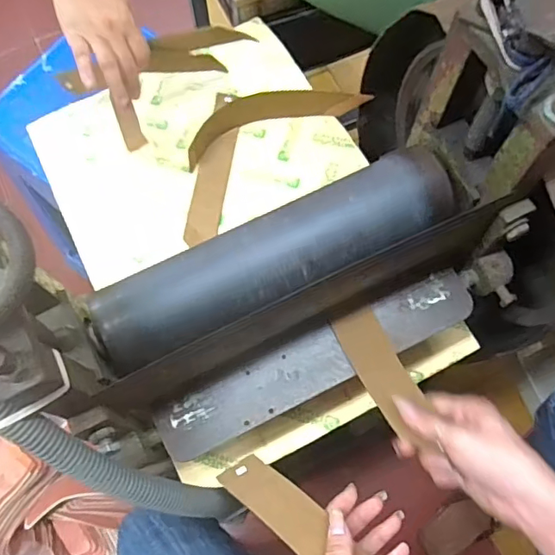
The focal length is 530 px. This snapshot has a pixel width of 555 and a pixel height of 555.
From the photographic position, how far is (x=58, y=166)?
2.166 ft

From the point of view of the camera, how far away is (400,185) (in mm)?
438

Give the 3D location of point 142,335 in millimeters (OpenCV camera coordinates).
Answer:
(-101, 44, 393)

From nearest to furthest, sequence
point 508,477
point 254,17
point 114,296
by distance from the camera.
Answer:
1. point 508,477
2. point 114,296
3. point 254,17

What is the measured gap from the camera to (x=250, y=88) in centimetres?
70.5

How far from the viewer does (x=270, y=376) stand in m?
0.460

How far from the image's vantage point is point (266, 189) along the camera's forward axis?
630 mm

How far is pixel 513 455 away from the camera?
1.198ft

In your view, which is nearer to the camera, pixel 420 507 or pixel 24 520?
pixel 24 520

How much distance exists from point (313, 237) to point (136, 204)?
0.291 meters

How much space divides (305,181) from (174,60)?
20.9cm

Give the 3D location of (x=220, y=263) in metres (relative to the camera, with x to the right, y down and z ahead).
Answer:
(-0.045, -0.010, 0.415)

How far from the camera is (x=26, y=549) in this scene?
92.3 cm

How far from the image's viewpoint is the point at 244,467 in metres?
0.433

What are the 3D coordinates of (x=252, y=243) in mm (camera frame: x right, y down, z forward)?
(-19, -26, 422)

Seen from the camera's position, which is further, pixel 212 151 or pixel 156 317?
pixel 212 151

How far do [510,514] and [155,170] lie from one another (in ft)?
1.703

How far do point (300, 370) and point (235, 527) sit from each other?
0.180 m

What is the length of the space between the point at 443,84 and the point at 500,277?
0.573ft

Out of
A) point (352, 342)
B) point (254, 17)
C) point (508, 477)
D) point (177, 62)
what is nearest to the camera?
point (508, 477)

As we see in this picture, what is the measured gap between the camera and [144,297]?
0.398 meters

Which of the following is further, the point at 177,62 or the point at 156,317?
the point at 177,62

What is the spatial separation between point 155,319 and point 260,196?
27.0 centimetres
